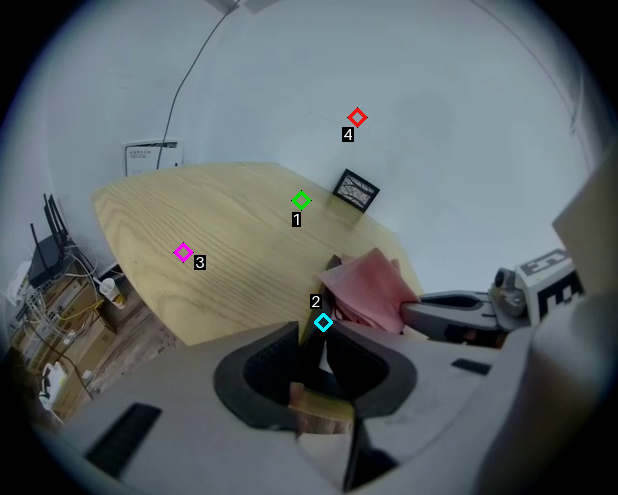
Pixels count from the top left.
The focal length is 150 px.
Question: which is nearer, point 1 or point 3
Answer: Point 3 is nearer.

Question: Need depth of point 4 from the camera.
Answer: Depth: 39.5cm.

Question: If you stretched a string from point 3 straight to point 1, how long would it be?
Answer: The distance is about 27.3cm.

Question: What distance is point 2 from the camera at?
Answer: Its depth is about 12.1cm.

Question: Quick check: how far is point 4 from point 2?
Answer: About 61.0cm, straight-line.

